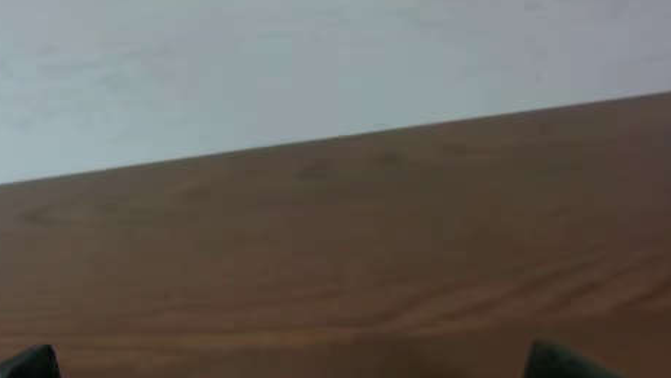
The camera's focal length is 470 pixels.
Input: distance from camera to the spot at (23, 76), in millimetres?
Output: approx. 530 millimetres
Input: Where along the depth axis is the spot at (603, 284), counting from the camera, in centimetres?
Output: approx. 34.7 centimetres
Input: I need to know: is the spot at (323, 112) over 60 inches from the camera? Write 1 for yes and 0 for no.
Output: 0
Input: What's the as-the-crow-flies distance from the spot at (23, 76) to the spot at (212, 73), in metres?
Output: approx. 0.226 metres
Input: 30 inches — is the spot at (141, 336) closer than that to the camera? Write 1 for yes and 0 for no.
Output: 1
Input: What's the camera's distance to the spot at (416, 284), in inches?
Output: approx. 14.3 inches
